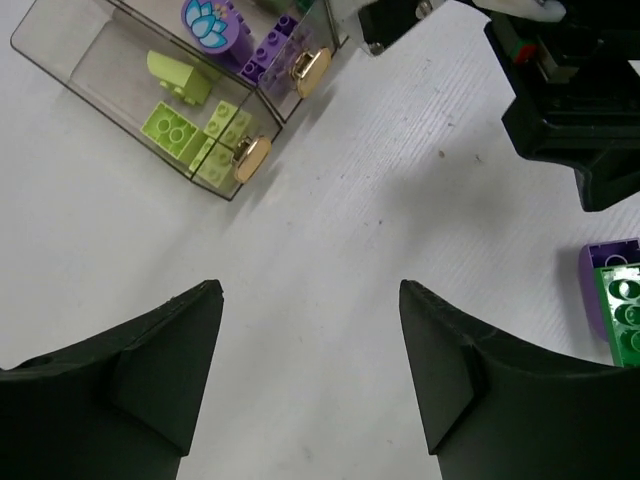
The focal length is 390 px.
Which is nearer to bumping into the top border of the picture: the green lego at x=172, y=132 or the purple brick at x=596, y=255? The green lego.
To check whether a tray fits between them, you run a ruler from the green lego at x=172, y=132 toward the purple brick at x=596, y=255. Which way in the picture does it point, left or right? Right.
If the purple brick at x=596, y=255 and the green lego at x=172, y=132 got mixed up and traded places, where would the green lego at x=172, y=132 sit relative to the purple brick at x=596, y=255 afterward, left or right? Right.
